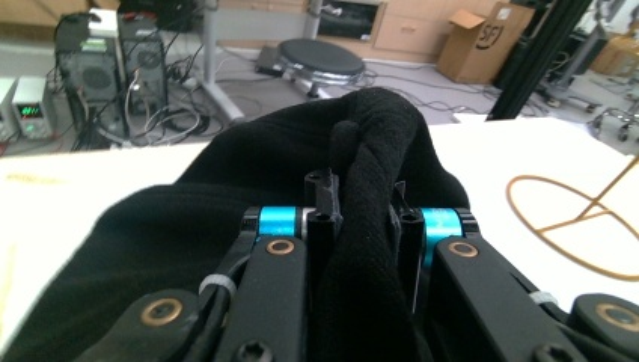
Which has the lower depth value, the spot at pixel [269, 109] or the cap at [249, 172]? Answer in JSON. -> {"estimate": "cap at [249, 172]"}
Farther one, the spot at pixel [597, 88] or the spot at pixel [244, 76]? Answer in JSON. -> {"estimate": "spot at pixel [597, 88]"}
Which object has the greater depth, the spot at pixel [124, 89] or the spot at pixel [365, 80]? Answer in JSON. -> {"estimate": "spot at pixel [365, 80]"}
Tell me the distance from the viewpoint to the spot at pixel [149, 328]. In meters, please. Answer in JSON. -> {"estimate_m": 0.05}
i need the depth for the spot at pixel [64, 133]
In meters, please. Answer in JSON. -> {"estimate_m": 1.25}
